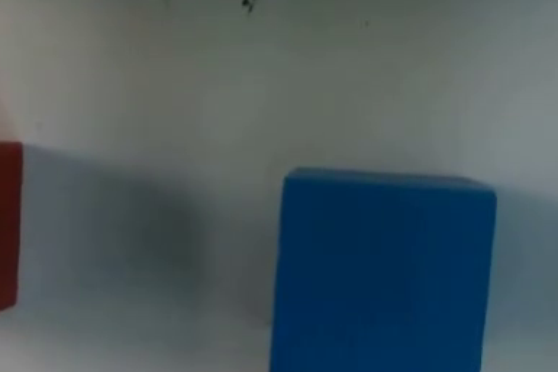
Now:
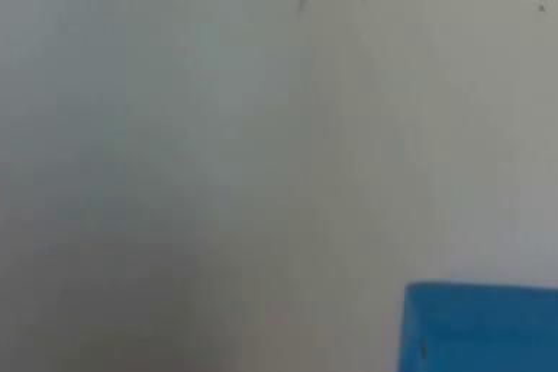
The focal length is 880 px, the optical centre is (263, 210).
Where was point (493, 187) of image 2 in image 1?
[344, 114]
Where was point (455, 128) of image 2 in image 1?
[325, 82]
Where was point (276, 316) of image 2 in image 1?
[230, 181]
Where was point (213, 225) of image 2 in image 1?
[199, 131]
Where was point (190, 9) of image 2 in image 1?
[192, 18]
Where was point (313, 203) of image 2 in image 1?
[251, 120]
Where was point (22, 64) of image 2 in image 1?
[105, 44]
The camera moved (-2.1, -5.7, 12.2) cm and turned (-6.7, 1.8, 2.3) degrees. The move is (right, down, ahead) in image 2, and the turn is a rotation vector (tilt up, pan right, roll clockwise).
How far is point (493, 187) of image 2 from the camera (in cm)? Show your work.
Same point in image 1: (344, 114)
Lens distortion: small
With the camera's turn undone = (344, 114) rotated by (6.7, -1.8, -2.3) degrees = (311, 6)
Shift in x = 311 − 493 = -182 px
Pixels from centre = 311 − 263 = 48 px
Depth = (focal length × move right − pixels from centre × move ahead) / shift = (880 × (-2.1) − 48 × 12.2) / (-182) = (-1848 − 585.6) / (-182) = -2433.6 / (-182) = 13.4 cm
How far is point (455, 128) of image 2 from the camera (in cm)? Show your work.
Same point in image 1: (325, 82)
Lens distortion: small
With the camera's turn undone = (325, 82) rotated by (6.7, -1.8, -2.3) degrees = (291, -27)
Shift in x = 291 − 455 = -164 px
Pixels from centre = 291 − 263 = 28 px
Depth = (focal length × move right − pixels from centre × move ahead) / shift = (880 × (-2.1) − 28 × 12.2) / (-164) = (-1848 − 341.6) / (-164) = -2189.6 / (-164) = 13.4 cm
